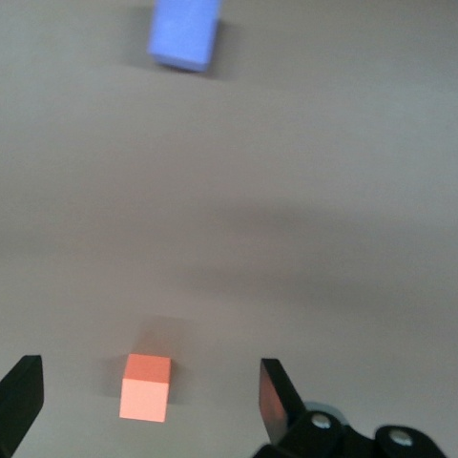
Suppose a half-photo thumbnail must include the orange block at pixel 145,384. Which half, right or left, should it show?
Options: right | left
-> left
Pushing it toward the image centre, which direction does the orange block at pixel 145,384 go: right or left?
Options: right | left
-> right
